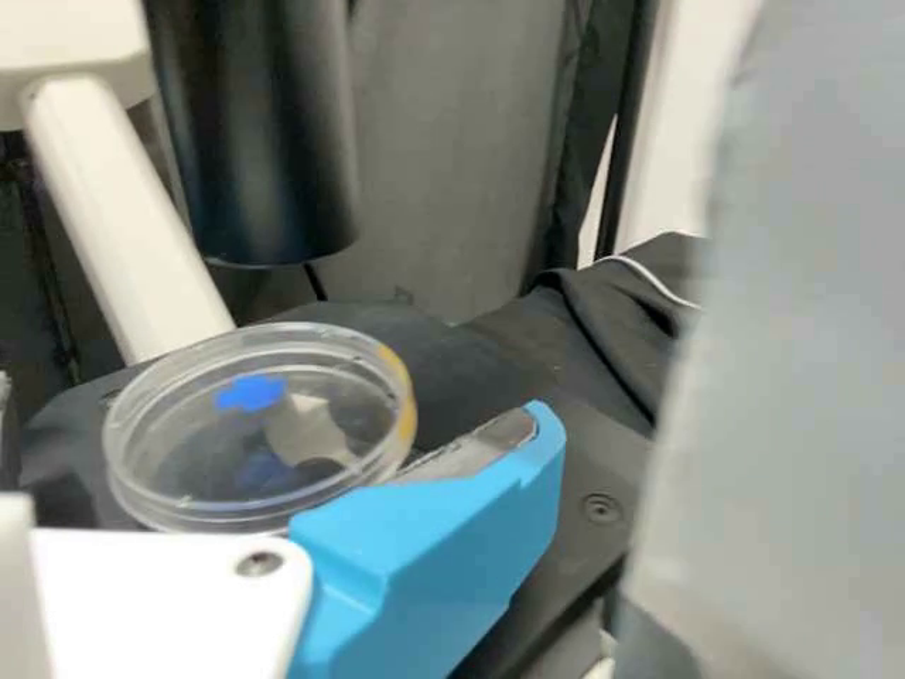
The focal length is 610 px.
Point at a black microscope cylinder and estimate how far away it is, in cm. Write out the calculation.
Pixel: (253, 128)
Opposite edges: (170, 136), (352, 126)
Size in pixels = sqrt((352 - 170)**2 + (136 - 126)**2) = 182 px
Real size ~ 4.2 cm
Distance from the camera = focal length * real size / size in pixels = 610 * 4.2 / 182 = 14.1 cm
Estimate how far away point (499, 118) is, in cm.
89.1
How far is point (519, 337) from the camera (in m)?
0.663
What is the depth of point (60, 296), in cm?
78.4
